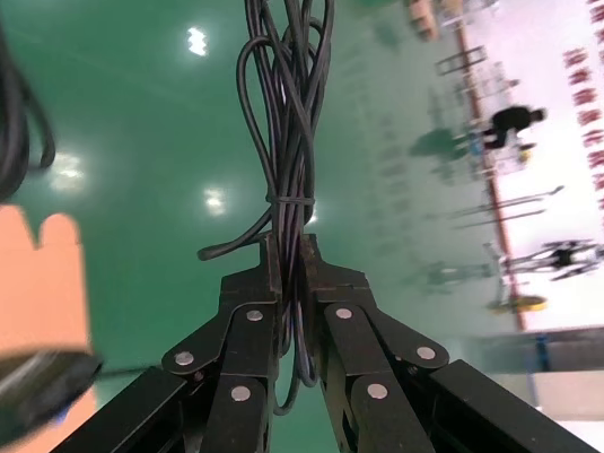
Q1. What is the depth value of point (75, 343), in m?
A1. 0.52 meters.

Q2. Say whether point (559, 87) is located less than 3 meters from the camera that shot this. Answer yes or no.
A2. No.

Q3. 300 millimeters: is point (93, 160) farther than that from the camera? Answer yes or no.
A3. Yes.

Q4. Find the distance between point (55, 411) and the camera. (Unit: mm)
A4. 482 millimeters.

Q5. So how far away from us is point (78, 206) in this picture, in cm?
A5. 59 centimeters.

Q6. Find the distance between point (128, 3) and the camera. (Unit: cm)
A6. 76 centimeters.

